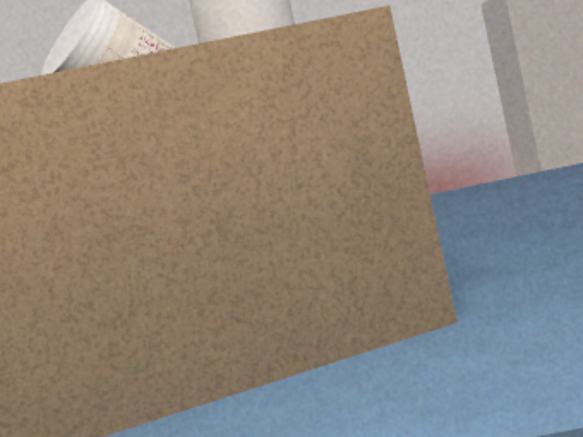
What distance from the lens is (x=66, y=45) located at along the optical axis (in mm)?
665

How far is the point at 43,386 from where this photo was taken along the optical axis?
1.810 feet

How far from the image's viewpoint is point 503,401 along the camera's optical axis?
0.484m

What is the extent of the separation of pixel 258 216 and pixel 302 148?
4.1cm

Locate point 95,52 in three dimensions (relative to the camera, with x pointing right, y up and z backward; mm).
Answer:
(-108, 91, -649)

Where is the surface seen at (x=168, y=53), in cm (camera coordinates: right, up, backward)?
(-5.9, 7.9, -56.8)

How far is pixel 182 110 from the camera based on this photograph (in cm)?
57.1

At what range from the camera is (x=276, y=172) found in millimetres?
590

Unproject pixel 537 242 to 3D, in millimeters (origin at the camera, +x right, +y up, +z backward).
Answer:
(165, -16, -805)

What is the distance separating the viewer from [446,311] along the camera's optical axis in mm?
629

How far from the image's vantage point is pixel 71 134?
55.2 cm

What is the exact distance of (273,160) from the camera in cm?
59.0

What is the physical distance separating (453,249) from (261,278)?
28.9 cm

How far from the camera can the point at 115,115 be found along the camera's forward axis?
1.835 feet
